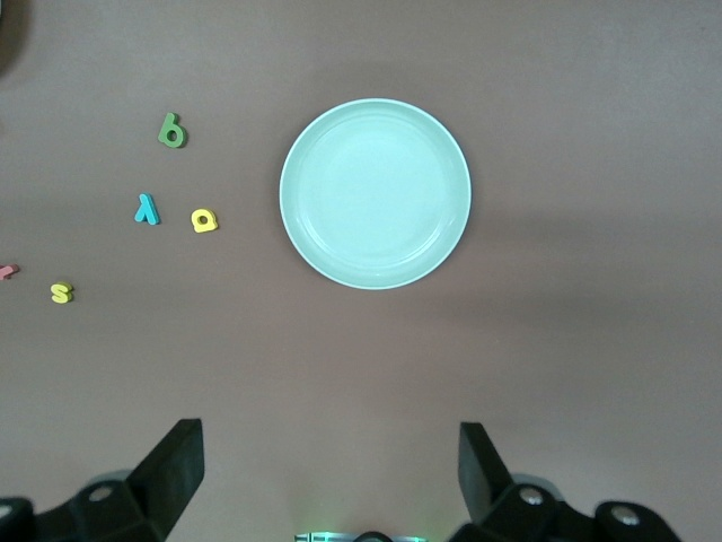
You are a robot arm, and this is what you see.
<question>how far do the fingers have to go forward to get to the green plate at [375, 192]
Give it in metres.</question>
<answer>0.323 metres or so.</answer>
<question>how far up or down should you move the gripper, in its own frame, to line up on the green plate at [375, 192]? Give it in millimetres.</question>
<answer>Move the gripper 110 millimetres up.</answer>
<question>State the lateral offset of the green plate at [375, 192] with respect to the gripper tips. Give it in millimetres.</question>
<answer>26 millimetres to the right.</answer>
